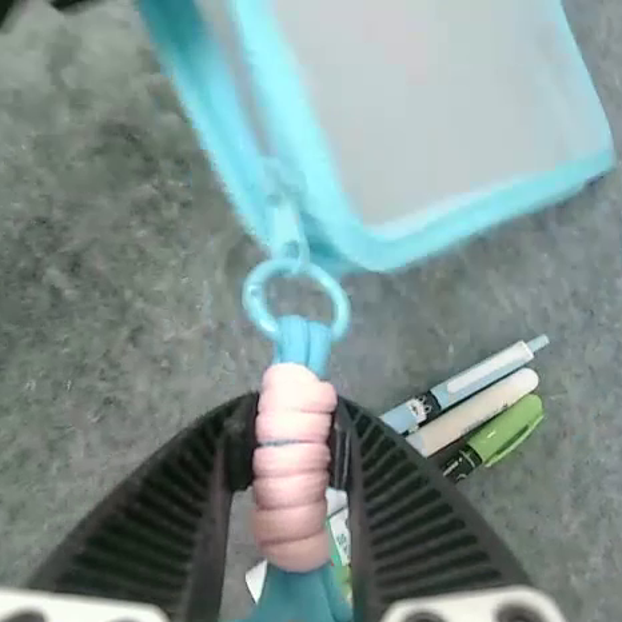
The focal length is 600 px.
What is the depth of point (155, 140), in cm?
25.1
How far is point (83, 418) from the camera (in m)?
0.239
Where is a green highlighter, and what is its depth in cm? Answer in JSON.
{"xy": [505, 433], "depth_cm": 27.6}
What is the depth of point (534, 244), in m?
0.292
